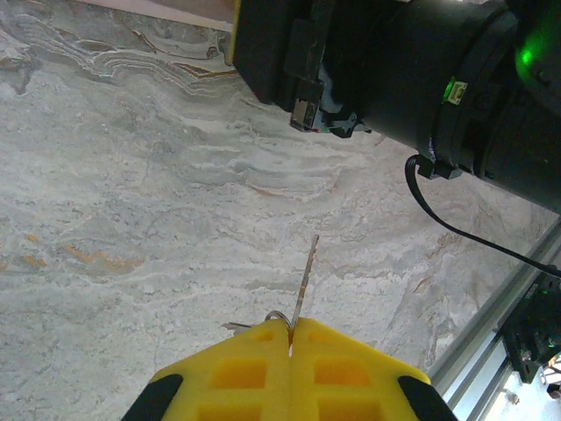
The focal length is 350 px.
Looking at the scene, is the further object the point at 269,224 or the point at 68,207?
the point at 269,224

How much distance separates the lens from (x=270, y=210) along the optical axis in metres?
0.215

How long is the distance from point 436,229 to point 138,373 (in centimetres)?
28.1

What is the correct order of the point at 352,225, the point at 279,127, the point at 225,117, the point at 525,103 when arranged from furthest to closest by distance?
the point at 352,225
the point at 279,127
the point at 225,117
the point at 525,103

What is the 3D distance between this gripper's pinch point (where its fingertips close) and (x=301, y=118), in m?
0.086

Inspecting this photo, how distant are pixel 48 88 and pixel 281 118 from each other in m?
0.132

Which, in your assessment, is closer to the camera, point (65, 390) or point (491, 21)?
point (491, 21)

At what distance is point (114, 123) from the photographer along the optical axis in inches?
6.57

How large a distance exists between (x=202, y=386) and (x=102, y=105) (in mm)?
151

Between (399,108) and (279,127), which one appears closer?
(399,108)

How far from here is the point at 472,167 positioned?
0.120 m

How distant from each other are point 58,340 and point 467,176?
0.402 m

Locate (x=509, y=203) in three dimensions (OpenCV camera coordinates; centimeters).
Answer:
(29.8, -0.9, 45.2)

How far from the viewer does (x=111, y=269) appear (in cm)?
15.5

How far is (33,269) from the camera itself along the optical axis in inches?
5.43

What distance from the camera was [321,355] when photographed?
71 millimetres

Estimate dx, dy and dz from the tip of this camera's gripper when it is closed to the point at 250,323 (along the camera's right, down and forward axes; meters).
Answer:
(-0.021, 0.028, 0.100)

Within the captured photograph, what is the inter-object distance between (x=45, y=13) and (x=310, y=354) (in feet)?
0.614

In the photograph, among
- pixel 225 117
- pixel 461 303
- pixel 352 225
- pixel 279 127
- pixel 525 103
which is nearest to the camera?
pixel 525 103

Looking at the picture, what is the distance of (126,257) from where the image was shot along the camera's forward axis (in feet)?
0.525

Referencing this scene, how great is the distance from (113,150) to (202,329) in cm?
9.9

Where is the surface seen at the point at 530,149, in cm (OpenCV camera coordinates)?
(7.4, -1.8, 10.2)

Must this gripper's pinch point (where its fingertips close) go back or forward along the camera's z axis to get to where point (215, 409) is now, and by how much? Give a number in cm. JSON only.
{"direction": "back", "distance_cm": 3.4}

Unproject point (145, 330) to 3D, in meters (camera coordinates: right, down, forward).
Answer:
(-0.065, 0.056, 0.160)

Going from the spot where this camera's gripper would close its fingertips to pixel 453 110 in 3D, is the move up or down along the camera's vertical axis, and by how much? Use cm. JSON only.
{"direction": "up", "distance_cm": 6.9}

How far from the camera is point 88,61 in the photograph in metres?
0.164

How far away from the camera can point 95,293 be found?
15.0 centimetres
